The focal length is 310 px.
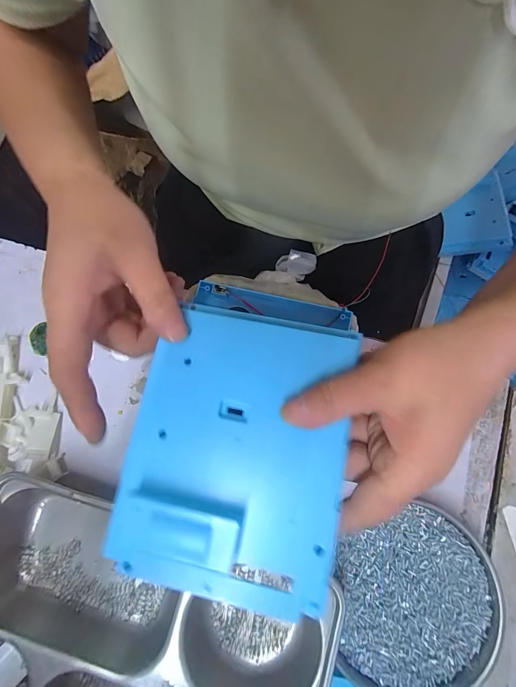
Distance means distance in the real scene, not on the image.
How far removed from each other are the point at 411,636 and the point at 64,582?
11.11 inches

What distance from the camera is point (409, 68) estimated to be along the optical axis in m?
0.154

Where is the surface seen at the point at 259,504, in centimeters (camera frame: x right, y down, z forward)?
(0.1, 8.7, 16.8)

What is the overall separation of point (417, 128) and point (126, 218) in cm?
17.3

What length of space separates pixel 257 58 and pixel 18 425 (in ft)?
1.105

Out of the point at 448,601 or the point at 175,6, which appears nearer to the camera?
the point at 175,6

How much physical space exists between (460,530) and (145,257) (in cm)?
30.5

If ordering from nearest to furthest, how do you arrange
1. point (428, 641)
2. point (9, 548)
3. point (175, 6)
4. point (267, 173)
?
point (175, 6) < point (267, 173) < point (428, 641) < point (9, 548)

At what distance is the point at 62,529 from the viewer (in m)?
0.272

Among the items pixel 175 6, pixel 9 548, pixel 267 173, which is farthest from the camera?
pixel 9 548

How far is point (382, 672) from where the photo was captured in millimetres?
232

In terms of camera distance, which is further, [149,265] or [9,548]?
[9,548]

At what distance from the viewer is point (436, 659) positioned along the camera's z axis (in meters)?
0.237

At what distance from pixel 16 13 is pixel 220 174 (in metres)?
0.160

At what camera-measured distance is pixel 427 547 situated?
0.252m

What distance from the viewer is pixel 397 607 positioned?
0.246 meters

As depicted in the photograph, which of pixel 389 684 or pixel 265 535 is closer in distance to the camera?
pixel 265 535

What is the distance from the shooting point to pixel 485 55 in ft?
0.475

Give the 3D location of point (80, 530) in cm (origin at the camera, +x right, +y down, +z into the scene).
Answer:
(-15.4, 16.2, 27.2)

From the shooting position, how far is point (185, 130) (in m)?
0.204

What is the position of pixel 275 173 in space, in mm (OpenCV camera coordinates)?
(12, -118, 218)

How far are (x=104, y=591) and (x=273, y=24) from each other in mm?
401

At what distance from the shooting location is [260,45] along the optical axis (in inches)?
6.23
